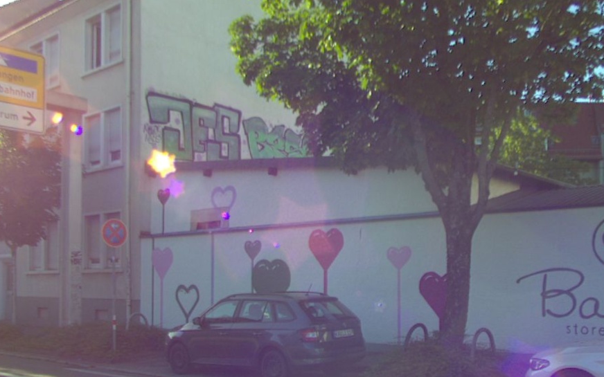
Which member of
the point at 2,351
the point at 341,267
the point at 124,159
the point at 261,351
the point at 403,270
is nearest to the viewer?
the point at 261,351

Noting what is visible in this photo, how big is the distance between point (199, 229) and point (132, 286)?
307cm

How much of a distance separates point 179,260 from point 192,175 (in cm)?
232

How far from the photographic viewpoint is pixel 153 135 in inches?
825

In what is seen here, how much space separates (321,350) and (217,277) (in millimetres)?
7480

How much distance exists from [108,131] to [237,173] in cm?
612

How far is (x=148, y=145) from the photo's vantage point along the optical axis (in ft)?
68.4

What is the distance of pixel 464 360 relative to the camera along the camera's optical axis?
30.8ft

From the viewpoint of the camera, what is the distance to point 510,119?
9819mm

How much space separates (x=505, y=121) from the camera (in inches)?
387

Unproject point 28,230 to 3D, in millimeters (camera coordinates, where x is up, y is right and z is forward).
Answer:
(-1140, -7544, 19330)

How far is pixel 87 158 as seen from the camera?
74.5 feet

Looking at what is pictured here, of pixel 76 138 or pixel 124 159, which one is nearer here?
pixel 76 138

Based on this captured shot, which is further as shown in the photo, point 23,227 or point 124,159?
point 124,159

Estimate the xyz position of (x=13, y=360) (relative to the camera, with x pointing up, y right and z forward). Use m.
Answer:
(-4.00, -6.90, 16.46)

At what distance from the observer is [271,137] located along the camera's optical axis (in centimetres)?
2455

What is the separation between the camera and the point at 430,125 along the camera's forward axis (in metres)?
10.3

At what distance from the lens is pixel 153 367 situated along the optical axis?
46.3 ft

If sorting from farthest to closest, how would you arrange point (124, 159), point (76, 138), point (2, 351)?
point (124, 159) → point (76, 138) → point (2, 351)

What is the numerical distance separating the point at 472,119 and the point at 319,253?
5.45 meters

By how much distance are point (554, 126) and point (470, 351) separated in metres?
3.92

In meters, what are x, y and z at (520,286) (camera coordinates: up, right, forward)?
(-1.68, 3.88, 12.01)

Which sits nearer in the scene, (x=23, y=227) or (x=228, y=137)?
(x=23, y=227)
